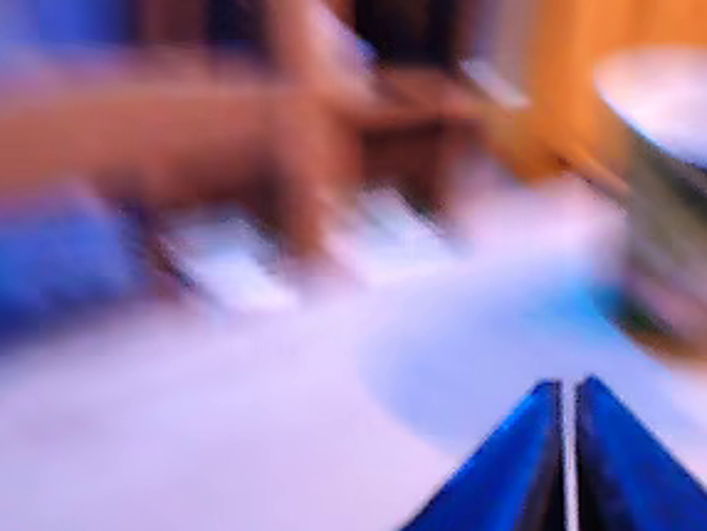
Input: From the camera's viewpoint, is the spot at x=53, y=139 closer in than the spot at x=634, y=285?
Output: No
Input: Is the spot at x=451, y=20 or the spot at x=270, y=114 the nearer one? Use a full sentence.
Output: Out of the spot at x=451, y=20 and the spot at x=270, y=114, closest to the camera is the spot at x=270, y=114.
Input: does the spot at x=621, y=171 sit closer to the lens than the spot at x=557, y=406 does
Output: No
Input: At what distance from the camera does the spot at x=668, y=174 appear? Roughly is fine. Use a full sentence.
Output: From the viewpoint of this photo, the spot at x=668, y=174 is 0.35 m away.
